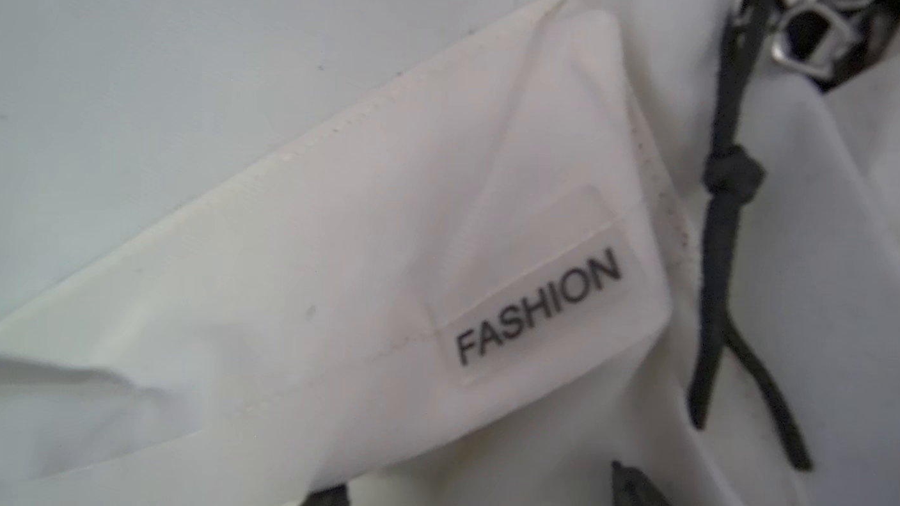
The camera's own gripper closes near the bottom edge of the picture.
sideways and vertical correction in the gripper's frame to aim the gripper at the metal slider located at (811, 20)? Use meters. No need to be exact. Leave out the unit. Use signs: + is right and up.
0.07, 0.09
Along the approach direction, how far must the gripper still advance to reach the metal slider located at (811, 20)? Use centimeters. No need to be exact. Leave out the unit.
3
